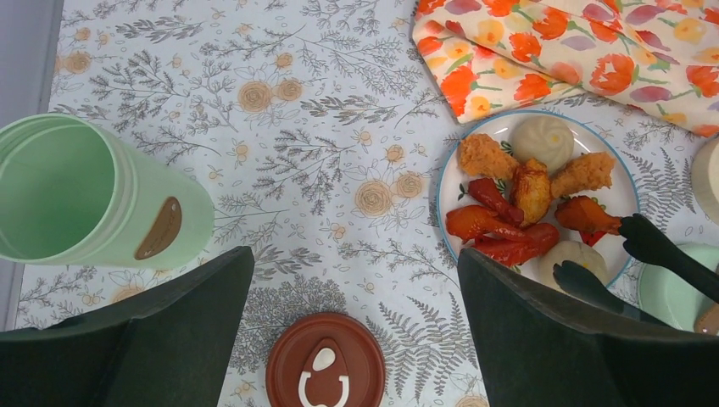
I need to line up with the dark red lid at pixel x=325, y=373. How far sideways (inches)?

left by 1.3 inches

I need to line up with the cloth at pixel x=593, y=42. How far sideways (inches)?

right by 9.5 inches

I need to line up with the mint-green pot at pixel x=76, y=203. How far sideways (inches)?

left by 10.3 inches

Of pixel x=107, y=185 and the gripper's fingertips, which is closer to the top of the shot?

pixel x=107, y=185

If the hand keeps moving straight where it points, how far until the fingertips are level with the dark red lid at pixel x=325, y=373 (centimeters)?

1.9 centimeters

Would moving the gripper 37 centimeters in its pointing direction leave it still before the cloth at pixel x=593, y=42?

no

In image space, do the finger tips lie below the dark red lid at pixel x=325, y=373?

no

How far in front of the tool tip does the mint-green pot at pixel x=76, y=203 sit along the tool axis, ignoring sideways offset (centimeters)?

13.5 centimeters

